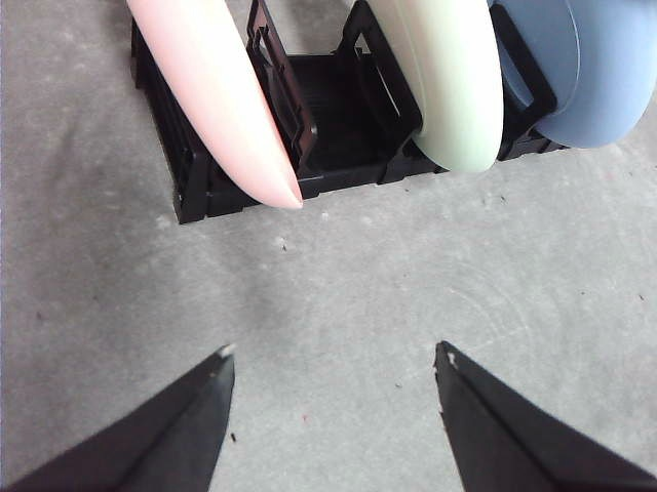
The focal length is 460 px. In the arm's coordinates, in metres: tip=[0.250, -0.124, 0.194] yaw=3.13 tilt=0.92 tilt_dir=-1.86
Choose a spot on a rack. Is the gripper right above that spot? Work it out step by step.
Rack: at (329, 112)
Spot straight below the gripper: (235, 440)
Gap right in the image ≈ 0.044 m
Gap up in the image ≈ 0.244 m
Image right, in the arm's axes = (cos(yaw), sin(yaw)) = (cos(3.13), sin(3.13)) = (-1.000, 0.012)
Image up, in the arm's axes = (-sin(yaw), cos(yaw)) = (-0.012, -1.000)
Move = gap right * image right + gap up * image up = 0.044 * (-1.000, 0.012) + 0.244 * (-0.012, -1.000) = (-0.047, -0.243) m
New position = tip + move = (0.250, -0.124) + (-0.047, -0.243) = (0.203, -0.367) m
Length of the move = sqrt((-0.047)^2 + (-0.243)^2) = 0.248 m
Lined up (within 0.02 m)? 0.248 >= 0.02, so no
